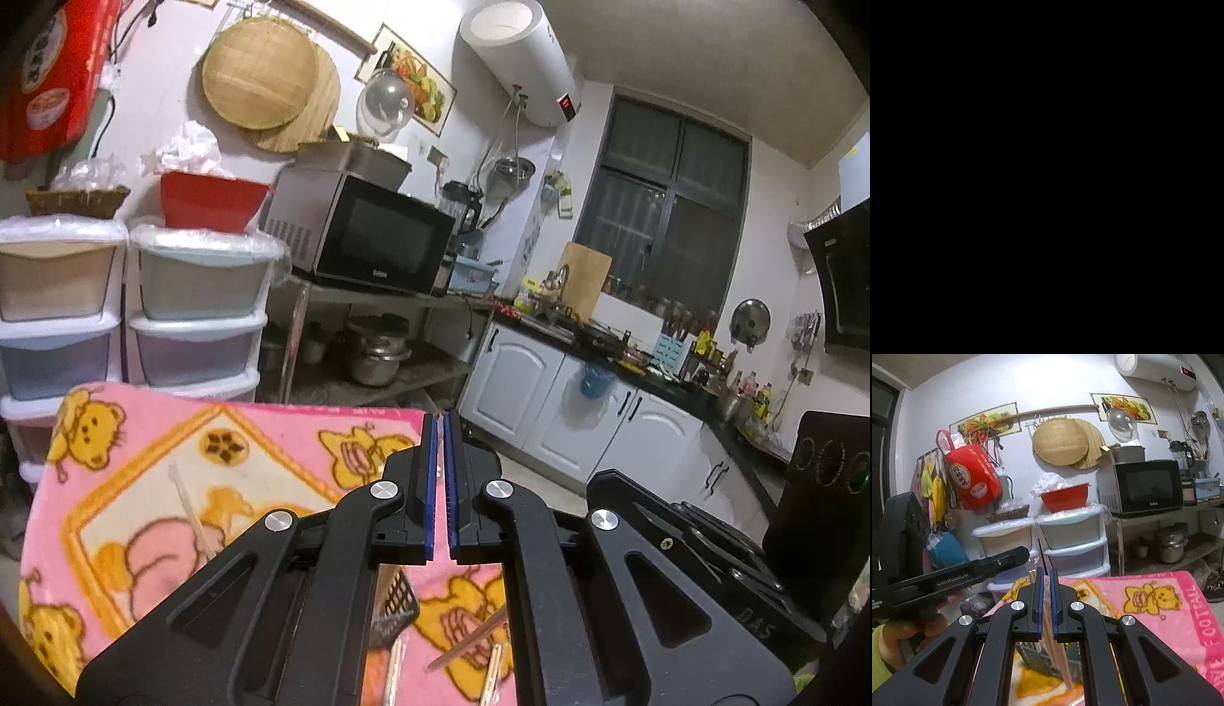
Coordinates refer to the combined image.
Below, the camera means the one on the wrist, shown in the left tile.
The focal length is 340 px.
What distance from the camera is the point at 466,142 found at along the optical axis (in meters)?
1.562

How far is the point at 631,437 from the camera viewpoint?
4.684ft

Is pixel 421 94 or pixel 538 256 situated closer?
pixel 421 94

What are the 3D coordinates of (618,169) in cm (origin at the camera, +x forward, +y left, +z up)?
(193.3, -134.1, 129.0)

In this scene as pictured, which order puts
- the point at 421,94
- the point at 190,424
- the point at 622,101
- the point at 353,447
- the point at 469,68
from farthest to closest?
the point at 622,101, the point at 469,68, the point at 421,94, the point at 353,447, the point at 190,424

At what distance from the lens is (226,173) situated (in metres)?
0.610

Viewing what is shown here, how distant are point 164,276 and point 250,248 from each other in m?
0.190

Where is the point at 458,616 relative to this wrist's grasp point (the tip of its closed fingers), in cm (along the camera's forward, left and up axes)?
(19.3, -3.0, -30.8)

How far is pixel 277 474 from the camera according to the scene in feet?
1.514

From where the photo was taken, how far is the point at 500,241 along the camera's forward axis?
1978 millimetres

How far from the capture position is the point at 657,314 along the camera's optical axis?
1811 millimetres

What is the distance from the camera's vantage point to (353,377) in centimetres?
116.2

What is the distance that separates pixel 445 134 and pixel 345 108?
2.046 ft

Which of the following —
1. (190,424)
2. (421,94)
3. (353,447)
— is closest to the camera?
(190,424)

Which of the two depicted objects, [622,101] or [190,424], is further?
[622,101]

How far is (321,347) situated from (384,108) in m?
0.912

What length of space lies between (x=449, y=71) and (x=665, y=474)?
226.8 centimetres

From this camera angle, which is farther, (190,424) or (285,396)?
(285,396)

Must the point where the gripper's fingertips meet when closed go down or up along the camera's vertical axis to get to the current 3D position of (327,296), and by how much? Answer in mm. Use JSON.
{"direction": "up", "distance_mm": 156}

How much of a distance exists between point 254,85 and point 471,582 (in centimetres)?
122.0

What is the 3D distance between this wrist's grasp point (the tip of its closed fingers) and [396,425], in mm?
625

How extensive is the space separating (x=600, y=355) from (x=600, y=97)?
1.965 metres

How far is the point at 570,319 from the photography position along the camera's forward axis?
77.44 inches

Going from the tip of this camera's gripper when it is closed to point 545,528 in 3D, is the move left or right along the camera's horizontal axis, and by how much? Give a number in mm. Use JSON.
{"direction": "right", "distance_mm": 25}

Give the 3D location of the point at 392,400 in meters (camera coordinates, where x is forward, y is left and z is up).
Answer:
(1.390, 0.173, -0.229)

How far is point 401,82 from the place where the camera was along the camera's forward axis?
3.305 feet

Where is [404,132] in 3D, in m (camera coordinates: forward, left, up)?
(1.215, 0.127, 0.913)
